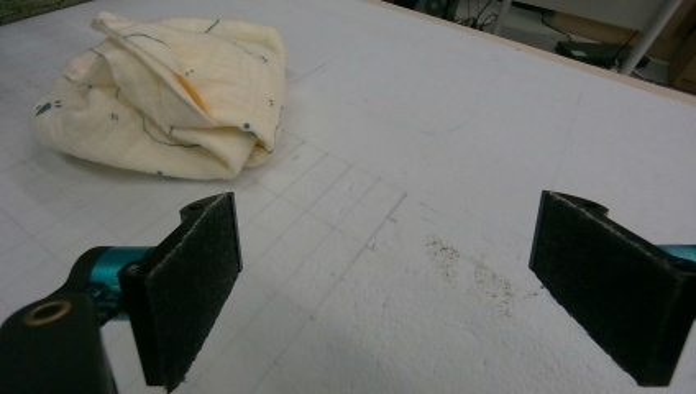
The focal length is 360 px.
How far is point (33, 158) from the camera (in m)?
0.212
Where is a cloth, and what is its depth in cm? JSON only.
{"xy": [163, 104], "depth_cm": 18.7}
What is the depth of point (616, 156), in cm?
25.6
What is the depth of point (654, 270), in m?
0.063
